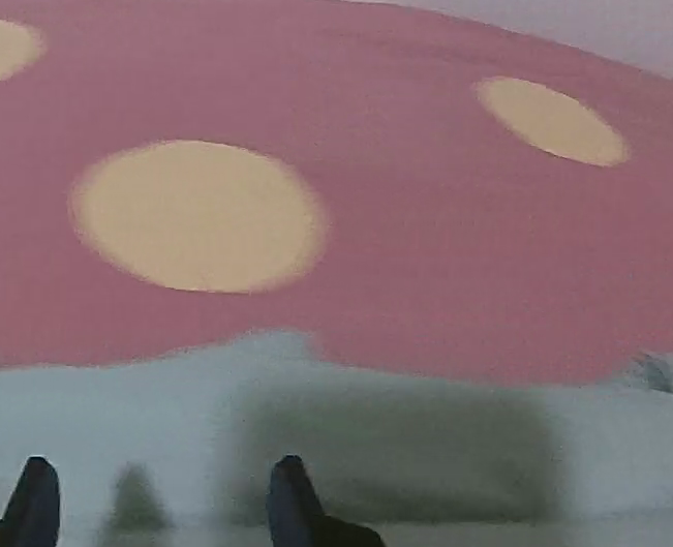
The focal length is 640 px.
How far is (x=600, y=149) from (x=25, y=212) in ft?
1.175

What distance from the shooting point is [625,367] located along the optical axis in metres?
0.270

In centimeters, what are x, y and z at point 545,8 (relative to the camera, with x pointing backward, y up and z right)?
(-49.1, 22.2, 18.9)

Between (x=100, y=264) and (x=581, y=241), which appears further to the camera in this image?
(x=581, y=241)

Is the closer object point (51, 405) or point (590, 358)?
point (51, 405)

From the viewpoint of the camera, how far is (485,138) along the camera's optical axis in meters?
0.374

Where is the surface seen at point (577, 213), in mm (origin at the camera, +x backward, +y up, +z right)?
(-345, 35, 139)

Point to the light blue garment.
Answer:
(425, 458)

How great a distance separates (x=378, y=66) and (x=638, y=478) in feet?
0.980

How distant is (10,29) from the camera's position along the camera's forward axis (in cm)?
36.6

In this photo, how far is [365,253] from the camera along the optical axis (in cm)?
27.8

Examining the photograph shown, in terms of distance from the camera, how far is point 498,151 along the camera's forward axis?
368 millimetres

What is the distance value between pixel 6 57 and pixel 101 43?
0.061 metres

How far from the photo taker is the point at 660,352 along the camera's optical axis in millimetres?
282

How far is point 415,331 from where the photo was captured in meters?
0.254

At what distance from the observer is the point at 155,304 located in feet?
0.766

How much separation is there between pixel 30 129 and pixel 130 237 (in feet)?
0.323

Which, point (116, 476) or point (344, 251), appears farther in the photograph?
point (344, 251)
